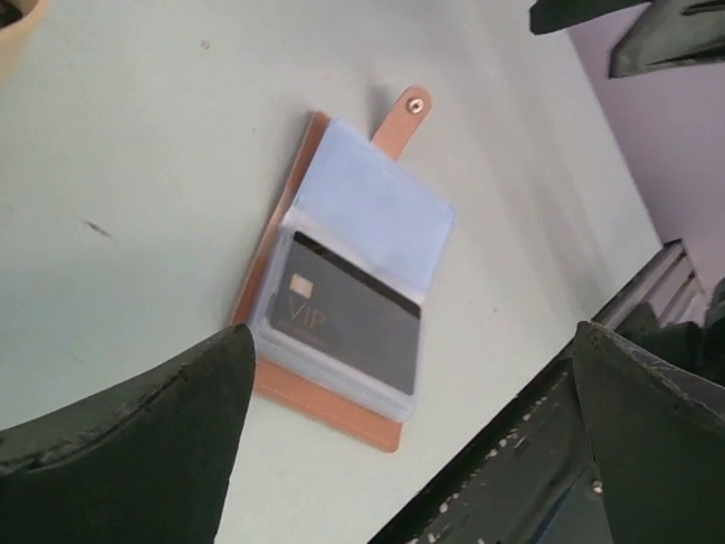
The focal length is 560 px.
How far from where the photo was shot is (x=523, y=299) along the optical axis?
15.89 inches

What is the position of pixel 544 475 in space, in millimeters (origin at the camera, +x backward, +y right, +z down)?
(-351, 118, 132)

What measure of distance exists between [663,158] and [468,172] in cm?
41.6

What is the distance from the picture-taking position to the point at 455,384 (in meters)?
0.327

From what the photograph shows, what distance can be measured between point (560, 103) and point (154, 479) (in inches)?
22.25

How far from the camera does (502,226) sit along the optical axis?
415 millimetres

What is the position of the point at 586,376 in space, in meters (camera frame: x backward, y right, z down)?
(-0.133, 0.055, 0.026)

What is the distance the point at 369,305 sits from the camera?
0.922 feet

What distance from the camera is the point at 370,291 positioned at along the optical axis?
0.286 metres

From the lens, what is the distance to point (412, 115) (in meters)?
0.351

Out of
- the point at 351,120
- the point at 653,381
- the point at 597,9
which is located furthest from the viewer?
the point at 351,120

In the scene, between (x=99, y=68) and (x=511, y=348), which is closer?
(x=99, y=68)

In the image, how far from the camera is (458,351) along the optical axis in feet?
1.105

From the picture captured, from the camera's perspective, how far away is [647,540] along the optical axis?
0.097 m

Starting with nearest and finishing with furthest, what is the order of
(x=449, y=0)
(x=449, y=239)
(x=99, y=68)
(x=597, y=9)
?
(x=99, y=68) < (x=597, y=9) < (x=449, y=239) < (x=449, y=0)

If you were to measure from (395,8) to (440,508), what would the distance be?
1.114 ft

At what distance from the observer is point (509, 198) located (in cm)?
43.6

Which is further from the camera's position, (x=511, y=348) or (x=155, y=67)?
(x=511, y=348)

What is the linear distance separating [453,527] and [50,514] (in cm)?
25.6

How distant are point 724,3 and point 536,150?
27.4 centimetres

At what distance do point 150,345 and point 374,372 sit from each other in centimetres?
10.0

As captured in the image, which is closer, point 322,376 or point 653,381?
point 653,381

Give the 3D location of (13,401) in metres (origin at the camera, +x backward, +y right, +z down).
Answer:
(-0.189, -0.110, 0.041)
